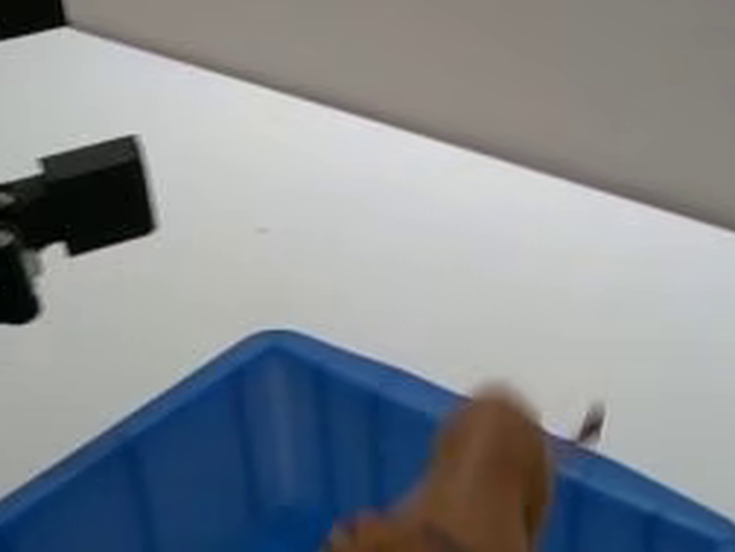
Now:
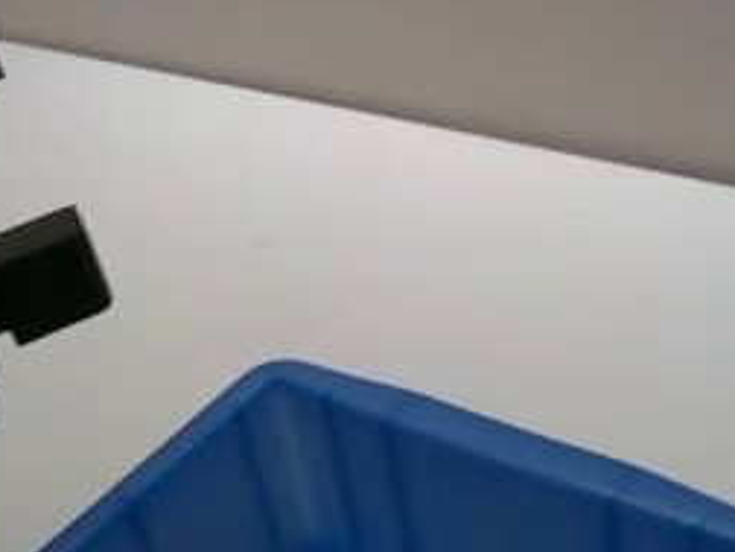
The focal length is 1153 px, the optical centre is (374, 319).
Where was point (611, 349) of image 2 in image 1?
[580, 357]
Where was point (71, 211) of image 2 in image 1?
[130, 140]
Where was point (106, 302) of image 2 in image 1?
[150, 227]
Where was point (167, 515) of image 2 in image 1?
[160, 458]
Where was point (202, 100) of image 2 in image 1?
[209, 87]
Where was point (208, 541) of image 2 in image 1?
[193, 489]
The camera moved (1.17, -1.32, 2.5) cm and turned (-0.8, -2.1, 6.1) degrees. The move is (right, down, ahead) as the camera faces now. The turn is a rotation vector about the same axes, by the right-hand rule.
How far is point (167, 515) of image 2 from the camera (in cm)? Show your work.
Match in image 1: (160, 458)
Lens distortion: small
With the camera's turn undone = (160, 458) rotated by (0.8, 2.1, -6.1) degrees = (219, 460)
Parallax in y = 460 - 515 = -55 px
Pixels from centre = 460 - 319 = 141 px
Depth = (focal length * move down - pixels from centre * move ahead) / parallax = (1153 * (-1.32) - 141 * 2.5) / (-55) = (-1521.96 - 352.5) / (-55) = -1874.46 / (-55) = 34.1 cm
